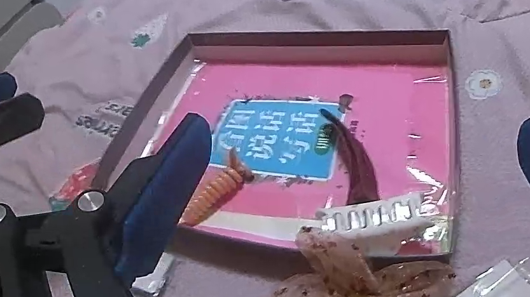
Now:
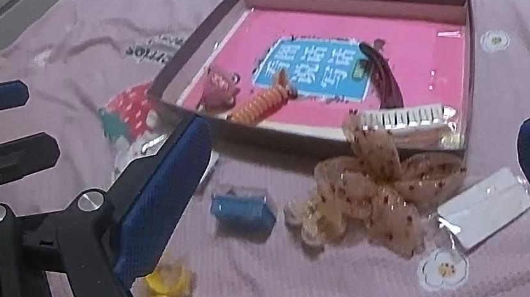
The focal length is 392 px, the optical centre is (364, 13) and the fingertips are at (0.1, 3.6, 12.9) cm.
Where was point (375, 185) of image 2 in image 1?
out of view
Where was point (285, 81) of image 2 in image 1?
[237, 163]
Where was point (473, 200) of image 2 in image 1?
out of view
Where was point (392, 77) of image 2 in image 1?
[361, 150]
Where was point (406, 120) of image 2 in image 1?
[379, 218]
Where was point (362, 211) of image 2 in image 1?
out of view
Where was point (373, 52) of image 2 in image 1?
[337, 120]
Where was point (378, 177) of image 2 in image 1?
[348, 293]
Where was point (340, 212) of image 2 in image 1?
out of view
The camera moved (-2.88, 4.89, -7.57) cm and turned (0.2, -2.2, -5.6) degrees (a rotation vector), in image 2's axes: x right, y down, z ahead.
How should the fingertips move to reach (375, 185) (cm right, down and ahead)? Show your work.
Match in image 1: out of view, so can't triangulate
Depth ≈ 26.1 cm
Right of the camera ≈ 0.8 cm
Down from the camera ≈ 12.4 cm
Offset = (right, down, depth) - fingertips = (0.8, 12.4, 26.1) - (0.1, 3.6, 12.9) = (0.7, 8.8, 13.2) cm
Between the fingers? no
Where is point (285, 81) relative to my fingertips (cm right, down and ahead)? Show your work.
Match in image 1: (237, 163)
Lens distortion: too large to triangulate
Depth ≈ 37.5 cm
Right of the camera ≈ -7.7 cm
Down from the camera ≈ 6.7 cm
Offset = (right, down, depth) - fingertips = (-7.7, 6.7, 37.5) - (0.1, 3.6, 12.9) = (-7.8, 3.1, 24.6) cm
Between the fingers? no
